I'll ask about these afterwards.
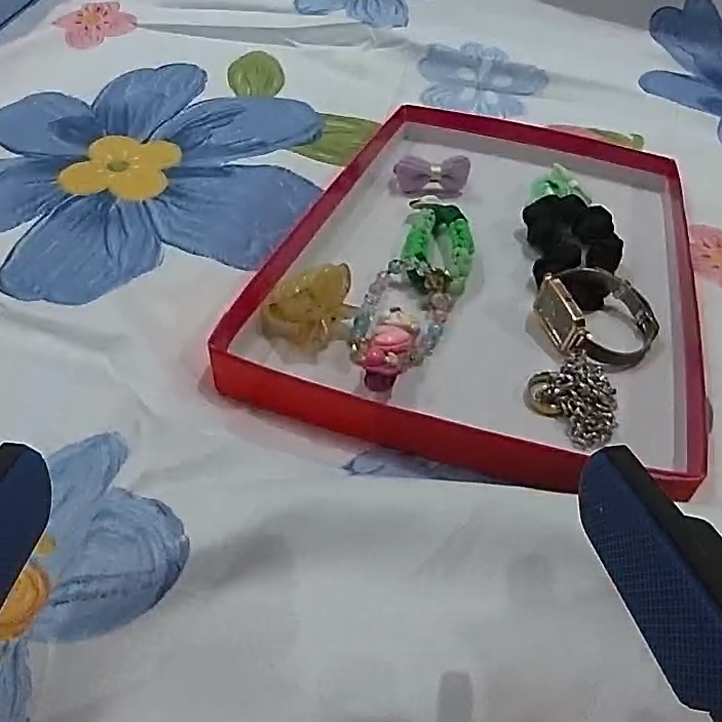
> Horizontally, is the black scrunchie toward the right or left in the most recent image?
Right.
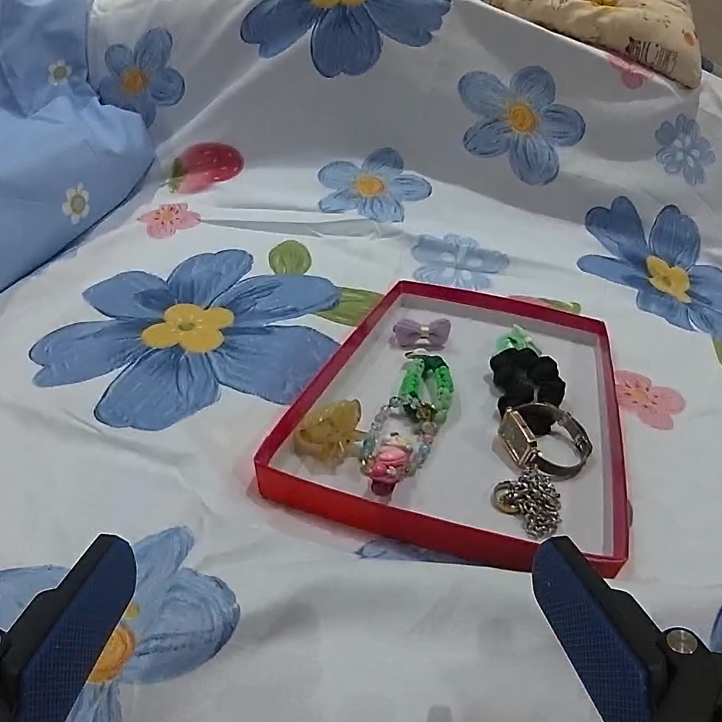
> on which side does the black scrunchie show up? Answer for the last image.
Right.
